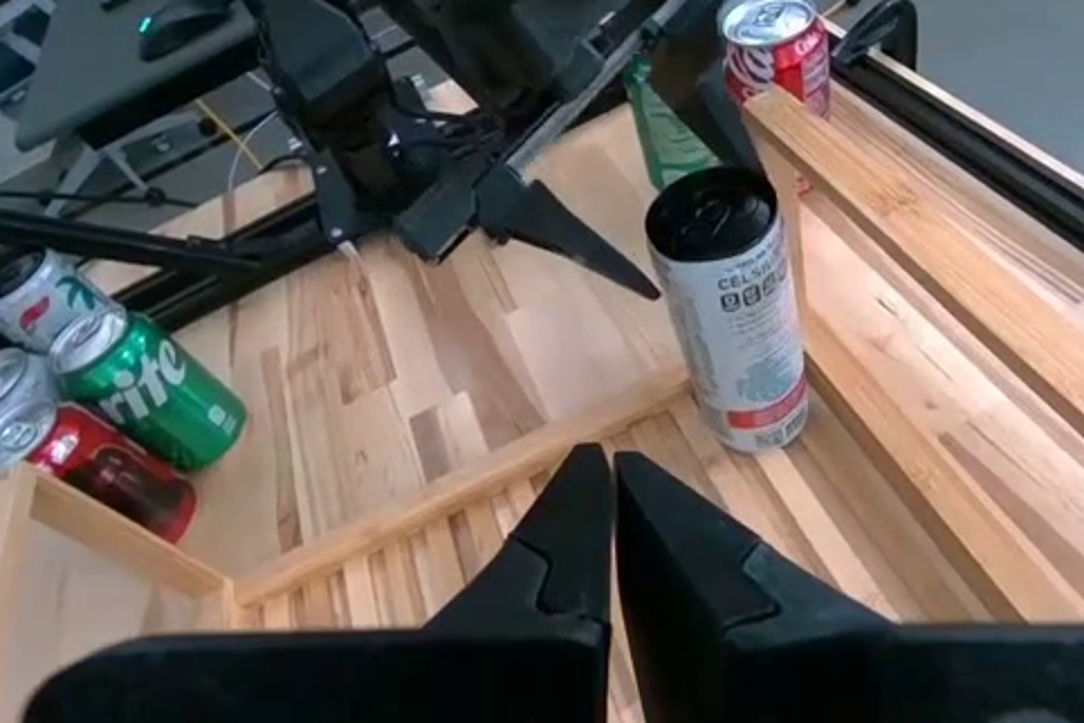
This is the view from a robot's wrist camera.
1. Can you estimate how long the green can at (x=122, y=364) is?
12.9 cm
2. What does the green can at (x=122, y=364) measure across?
6.3 cm
